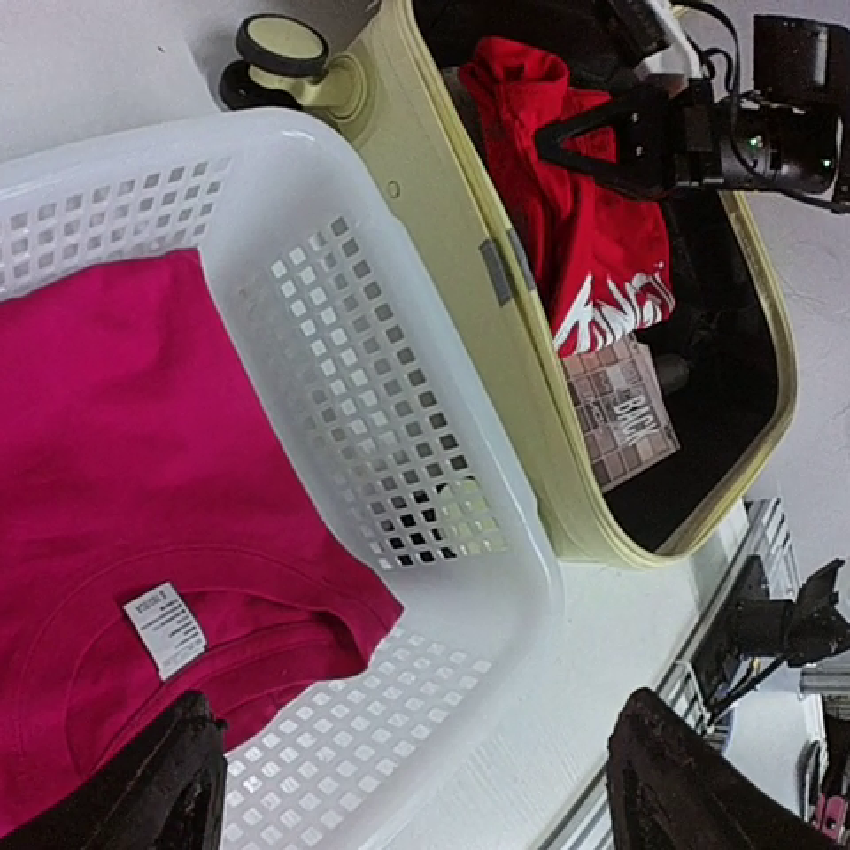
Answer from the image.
To line the gripper up with the white basket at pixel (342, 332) in its own frame, it must move 0.7 cm up.
Compared with the jaws, the white basket is off to the left.
Measured left/right from the fingertips, the red T-shirt at pixel (78, 455) sits 13.9 cm left.
